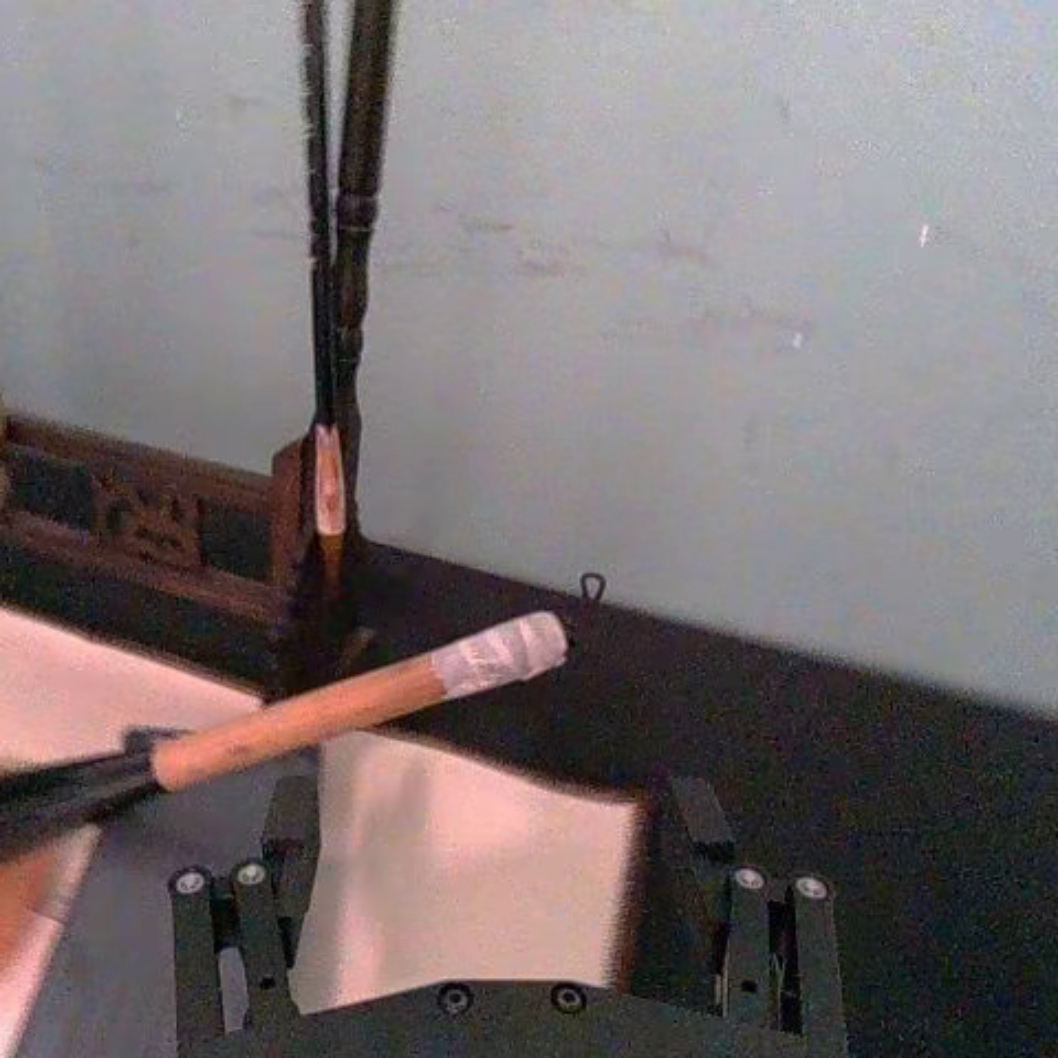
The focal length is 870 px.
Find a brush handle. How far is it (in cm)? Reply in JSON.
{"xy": [519, 649], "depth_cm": 21.8}
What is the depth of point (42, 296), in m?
0.51
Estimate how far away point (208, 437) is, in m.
0.51
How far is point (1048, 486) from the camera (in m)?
0.39
